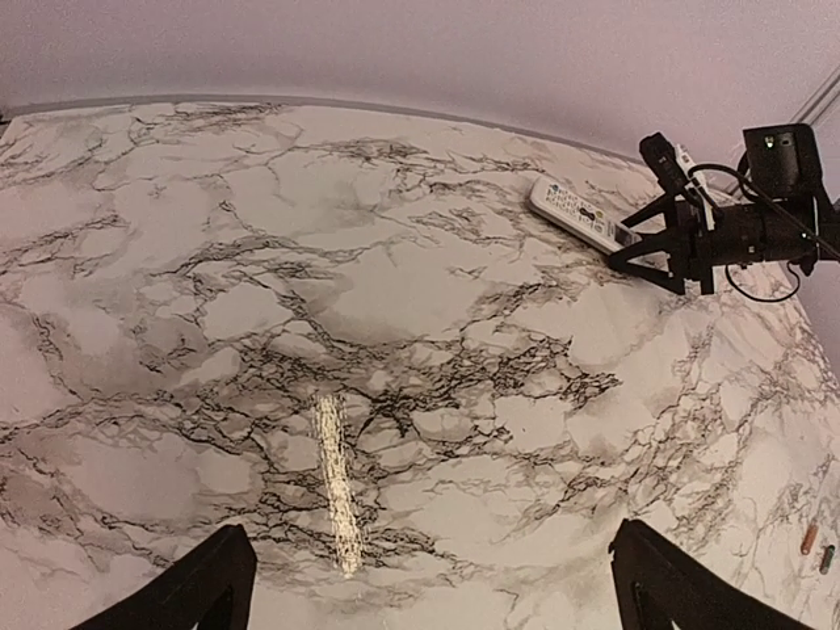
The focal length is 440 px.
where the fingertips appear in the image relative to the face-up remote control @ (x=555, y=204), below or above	below
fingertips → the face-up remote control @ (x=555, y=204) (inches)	15
